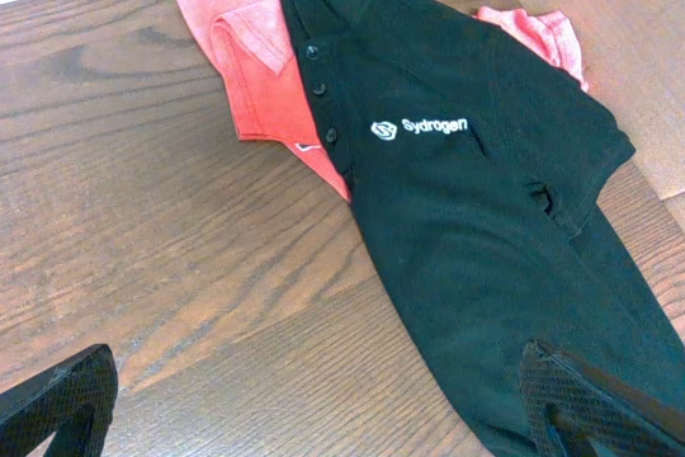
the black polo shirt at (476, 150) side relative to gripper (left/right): right
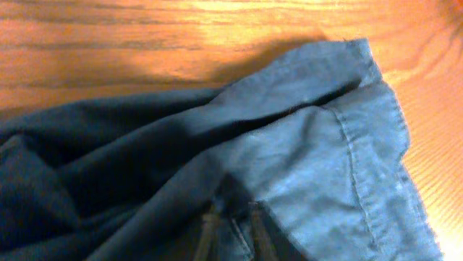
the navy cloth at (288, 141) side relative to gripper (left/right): right
